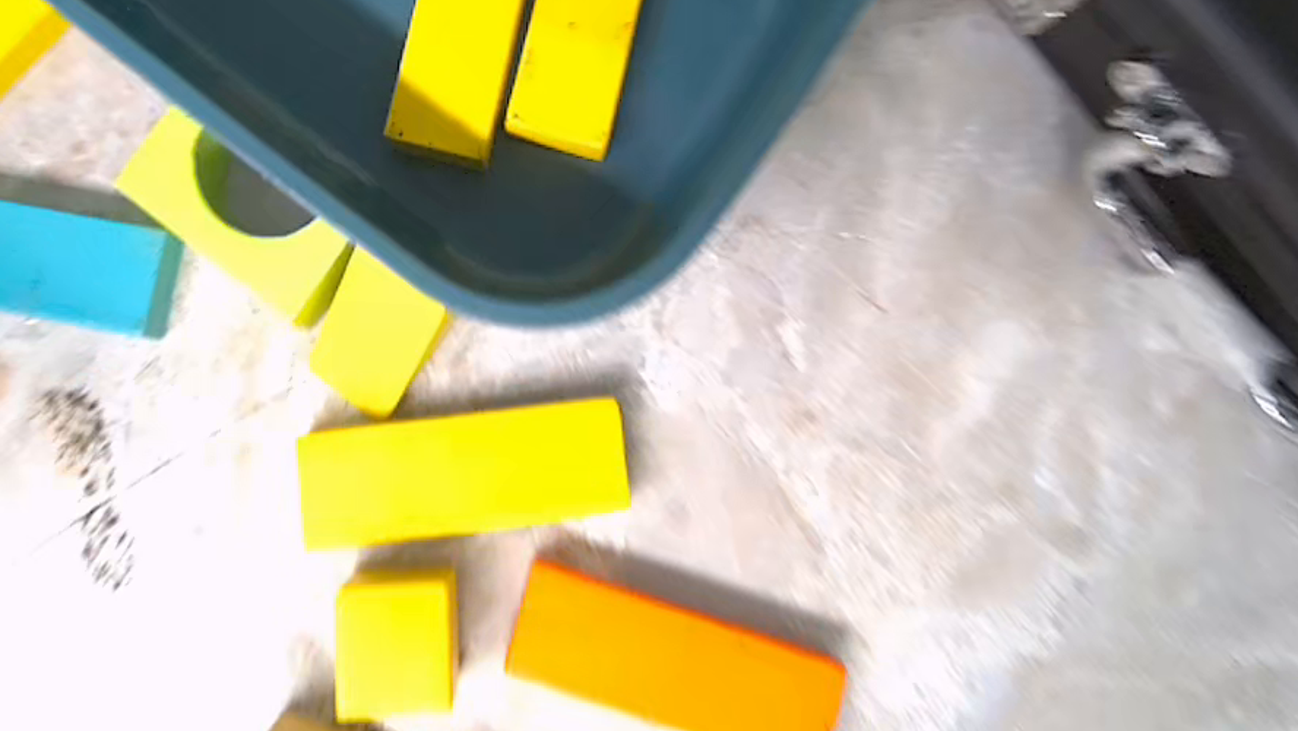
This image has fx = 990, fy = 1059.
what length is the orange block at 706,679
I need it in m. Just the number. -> 0.09
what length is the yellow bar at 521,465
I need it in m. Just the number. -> 0.09
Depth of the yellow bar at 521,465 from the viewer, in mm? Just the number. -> 272
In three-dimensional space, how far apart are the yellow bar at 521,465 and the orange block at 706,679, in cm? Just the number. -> 7
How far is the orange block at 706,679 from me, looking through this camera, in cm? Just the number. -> 27
